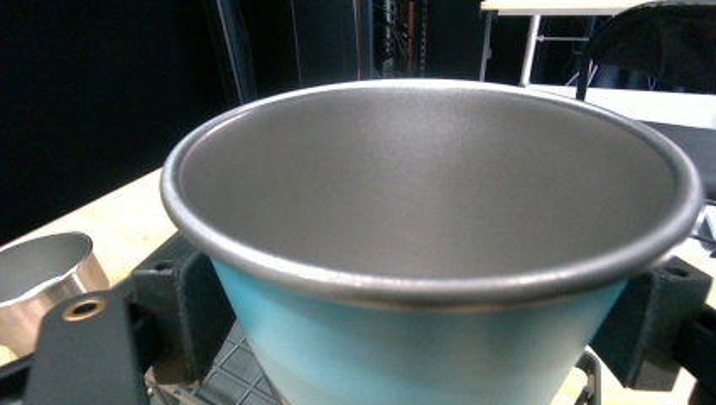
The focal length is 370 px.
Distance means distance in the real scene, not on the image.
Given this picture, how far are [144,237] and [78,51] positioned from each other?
96.0 cm

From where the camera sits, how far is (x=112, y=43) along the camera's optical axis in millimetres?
1108

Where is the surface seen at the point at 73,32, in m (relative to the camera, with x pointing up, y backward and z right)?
(0.475, -1.020, -0.795)

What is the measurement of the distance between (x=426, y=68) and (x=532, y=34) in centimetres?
59.1

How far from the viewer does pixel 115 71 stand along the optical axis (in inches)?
44.67

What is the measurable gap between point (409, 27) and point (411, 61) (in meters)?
0.163

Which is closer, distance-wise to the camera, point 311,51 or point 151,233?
point 151,233

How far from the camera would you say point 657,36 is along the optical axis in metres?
0.707

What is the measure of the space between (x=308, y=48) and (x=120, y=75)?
2.004ft

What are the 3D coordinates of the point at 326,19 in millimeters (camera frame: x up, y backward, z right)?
(646, -1291, -108)

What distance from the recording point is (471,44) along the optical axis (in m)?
1.738

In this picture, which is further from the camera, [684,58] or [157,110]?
[157,110]

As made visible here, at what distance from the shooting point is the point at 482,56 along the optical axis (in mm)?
1405

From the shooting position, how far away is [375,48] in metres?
1.933

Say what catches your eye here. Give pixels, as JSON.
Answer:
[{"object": "cup", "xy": [439, 253]}]

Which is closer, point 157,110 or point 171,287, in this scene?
point 171,287

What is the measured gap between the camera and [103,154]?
1157mm

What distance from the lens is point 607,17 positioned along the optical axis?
1496 millimetres
